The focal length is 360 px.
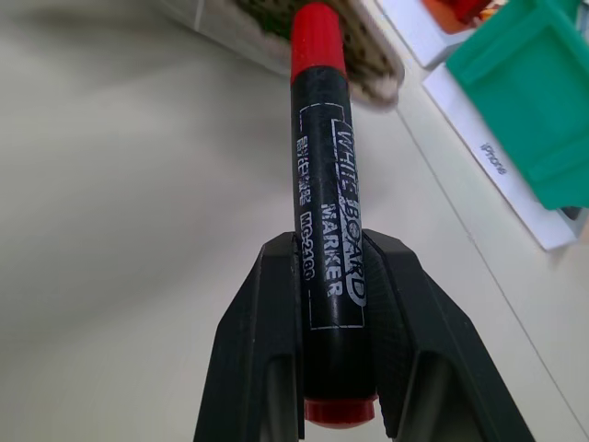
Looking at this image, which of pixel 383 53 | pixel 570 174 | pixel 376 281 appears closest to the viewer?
pixel 376 281

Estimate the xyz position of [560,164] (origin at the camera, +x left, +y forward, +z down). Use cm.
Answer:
(-19.5, 26.1, -4.1)

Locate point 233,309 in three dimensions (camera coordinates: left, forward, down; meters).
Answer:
(0.011, 0.068, 0.017)

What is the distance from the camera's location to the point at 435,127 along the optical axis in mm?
307

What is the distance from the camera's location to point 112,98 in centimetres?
17.7

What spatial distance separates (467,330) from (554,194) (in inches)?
10.83

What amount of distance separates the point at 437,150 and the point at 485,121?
4.3 centimetres

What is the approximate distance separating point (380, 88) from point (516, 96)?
7.01 inches

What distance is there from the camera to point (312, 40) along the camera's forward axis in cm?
10.9

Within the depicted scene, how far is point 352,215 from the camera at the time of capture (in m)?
0.09

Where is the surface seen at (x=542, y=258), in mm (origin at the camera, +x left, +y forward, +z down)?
(-215, 309, 32)

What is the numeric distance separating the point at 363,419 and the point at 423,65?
1.053 ft

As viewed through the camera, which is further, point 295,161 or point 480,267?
point 480,267

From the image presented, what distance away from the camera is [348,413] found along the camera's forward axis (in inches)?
2.84

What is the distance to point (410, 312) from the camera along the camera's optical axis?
61 millimetres

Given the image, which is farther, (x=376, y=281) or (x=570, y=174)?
(x=570, y=174)

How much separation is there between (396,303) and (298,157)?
48mm

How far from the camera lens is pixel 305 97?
0.335 feet

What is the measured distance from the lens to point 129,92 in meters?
0.18

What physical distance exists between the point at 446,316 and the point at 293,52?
90 millimetres

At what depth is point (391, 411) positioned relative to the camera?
0.07 metres

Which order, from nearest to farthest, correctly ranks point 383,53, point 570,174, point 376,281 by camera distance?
1. point 376,281
2. point 383,53
3. point 570,174

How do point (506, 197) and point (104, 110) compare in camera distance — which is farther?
point (506, 197)
